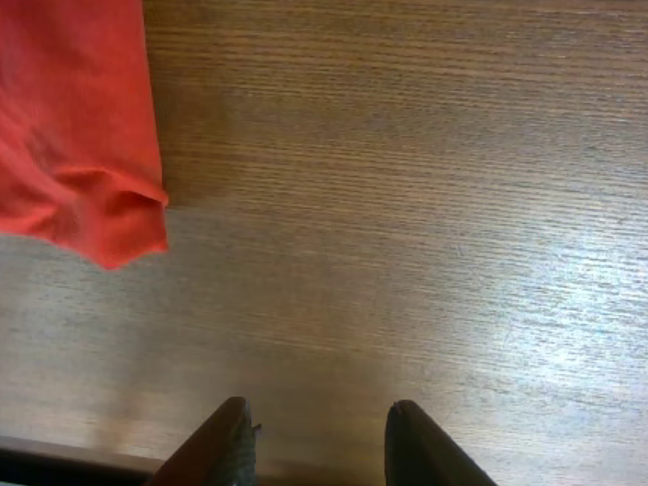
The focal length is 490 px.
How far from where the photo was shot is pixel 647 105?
0.194 m

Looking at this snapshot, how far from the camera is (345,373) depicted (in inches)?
11.14

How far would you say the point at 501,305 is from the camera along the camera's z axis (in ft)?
0.809

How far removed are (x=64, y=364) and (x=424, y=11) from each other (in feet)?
0.961

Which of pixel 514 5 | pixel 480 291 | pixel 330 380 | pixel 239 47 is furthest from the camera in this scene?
pixel 330 380

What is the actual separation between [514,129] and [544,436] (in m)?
0.185

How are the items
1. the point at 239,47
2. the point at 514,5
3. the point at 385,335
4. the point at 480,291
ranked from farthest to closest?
the point at 385,335, the point at 480,291, the point at 239,47, the point at 514,5

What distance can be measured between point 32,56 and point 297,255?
145mm

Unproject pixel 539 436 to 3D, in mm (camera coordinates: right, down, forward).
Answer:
(125, 113, 285)

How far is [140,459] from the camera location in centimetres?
34.9

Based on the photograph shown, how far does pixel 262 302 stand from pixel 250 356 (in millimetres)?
41

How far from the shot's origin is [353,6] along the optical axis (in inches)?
7.56

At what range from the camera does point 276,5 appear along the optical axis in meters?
0.196

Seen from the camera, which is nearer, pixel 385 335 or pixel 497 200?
pixel 497 200

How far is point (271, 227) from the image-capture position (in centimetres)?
24.4

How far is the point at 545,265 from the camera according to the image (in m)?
0.233

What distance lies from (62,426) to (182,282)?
0.171m

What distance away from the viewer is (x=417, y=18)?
0.191 metres

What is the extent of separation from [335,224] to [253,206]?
41mm

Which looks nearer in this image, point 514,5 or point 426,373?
point 514,5

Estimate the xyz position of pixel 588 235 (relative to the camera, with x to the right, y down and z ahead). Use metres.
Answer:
(0.120, -0.003, 0.223)

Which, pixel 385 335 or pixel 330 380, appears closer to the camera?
pixel 385 335

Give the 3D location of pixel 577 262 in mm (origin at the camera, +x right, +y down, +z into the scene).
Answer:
(118, 9, 230)
